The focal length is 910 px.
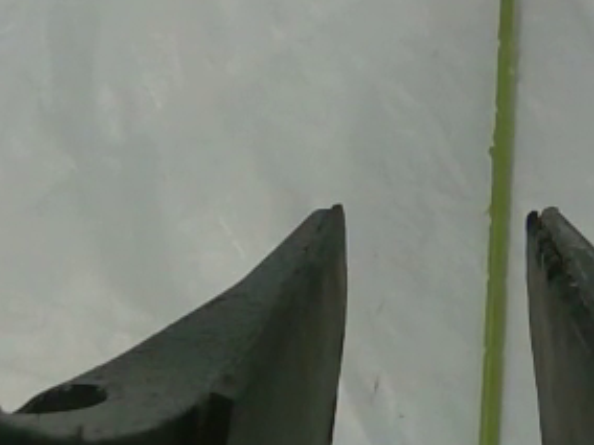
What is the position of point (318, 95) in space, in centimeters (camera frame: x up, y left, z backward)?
(4.2, -0.8, -29.8)

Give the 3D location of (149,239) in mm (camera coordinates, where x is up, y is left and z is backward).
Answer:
(-4, 45, -300)

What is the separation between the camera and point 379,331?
280 mm

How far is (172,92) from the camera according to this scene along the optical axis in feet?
1.01

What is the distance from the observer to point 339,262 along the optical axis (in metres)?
0.14

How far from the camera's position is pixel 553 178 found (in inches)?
10.93

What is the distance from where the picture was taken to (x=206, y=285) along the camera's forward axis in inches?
11.54

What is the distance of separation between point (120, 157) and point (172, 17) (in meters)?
0.05

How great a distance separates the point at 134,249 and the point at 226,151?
4.2 cm

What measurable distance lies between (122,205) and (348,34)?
0.301ft

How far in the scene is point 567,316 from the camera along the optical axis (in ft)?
0.32

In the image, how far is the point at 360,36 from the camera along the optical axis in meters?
0.30

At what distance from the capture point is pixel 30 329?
0.30m

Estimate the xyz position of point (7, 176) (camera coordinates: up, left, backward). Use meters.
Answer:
(0.016, 0.092, -0.313)

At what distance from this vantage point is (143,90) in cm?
31.0
